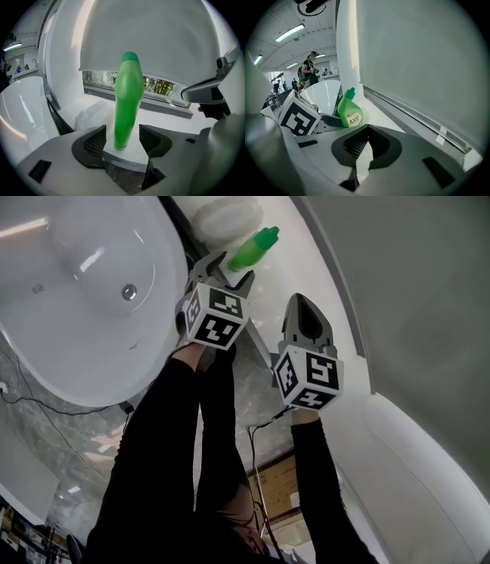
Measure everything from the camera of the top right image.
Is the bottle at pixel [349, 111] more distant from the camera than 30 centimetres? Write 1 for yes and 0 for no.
0
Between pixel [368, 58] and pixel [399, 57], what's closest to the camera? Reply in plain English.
Pixel [399, 57], by the look of it.
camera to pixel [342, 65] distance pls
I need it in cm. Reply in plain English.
Somewhere near 42.7 centimetres.
